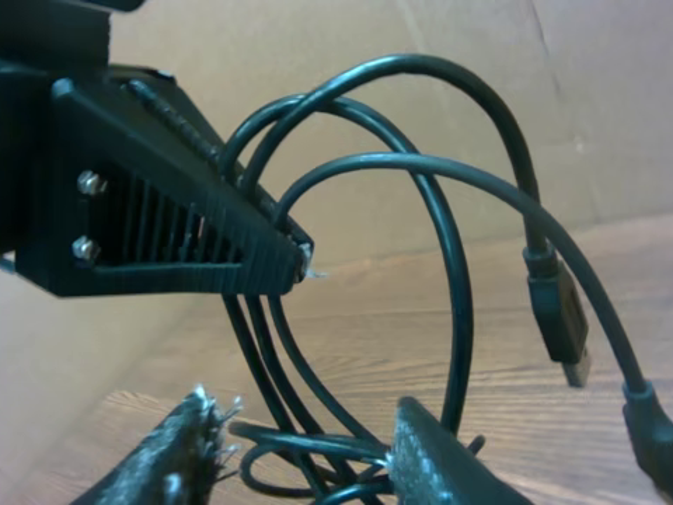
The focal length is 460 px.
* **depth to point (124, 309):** 983 millimeters
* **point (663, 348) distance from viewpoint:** 416 millimeters
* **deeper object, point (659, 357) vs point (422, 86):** point (422, 86)
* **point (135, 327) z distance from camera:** 1005 millimeters
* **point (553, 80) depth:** 545 millimeters
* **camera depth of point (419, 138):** 672 millimeters
